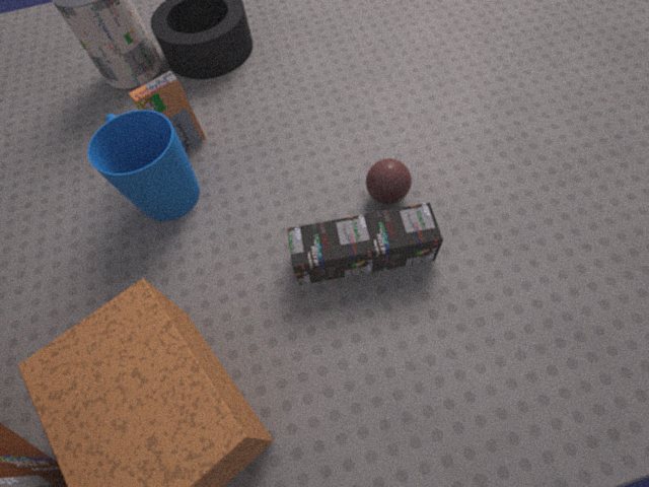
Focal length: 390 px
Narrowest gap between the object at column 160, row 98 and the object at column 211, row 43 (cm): 8.9 centimeters
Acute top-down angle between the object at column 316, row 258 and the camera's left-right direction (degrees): 10°
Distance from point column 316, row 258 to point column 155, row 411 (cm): 15.3 centimeters
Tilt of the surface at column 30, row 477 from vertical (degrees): 0°
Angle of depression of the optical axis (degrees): 61°
